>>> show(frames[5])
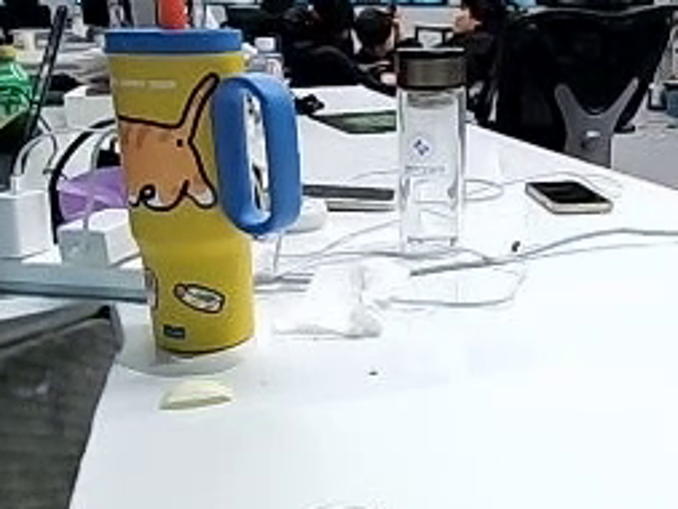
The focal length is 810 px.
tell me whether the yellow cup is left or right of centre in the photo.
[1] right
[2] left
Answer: [2]
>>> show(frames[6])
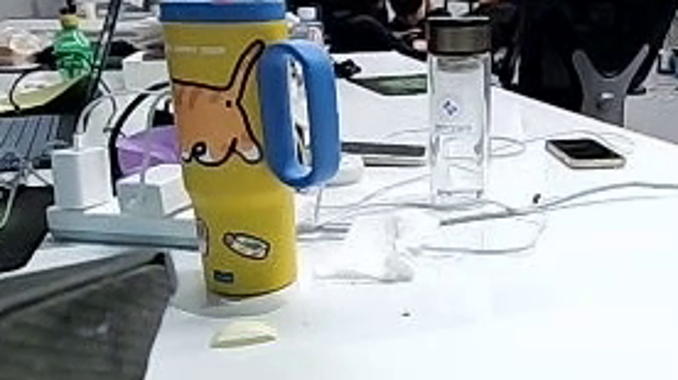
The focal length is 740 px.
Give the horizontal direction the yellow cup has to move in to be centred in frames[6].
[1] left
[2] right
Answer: [2]
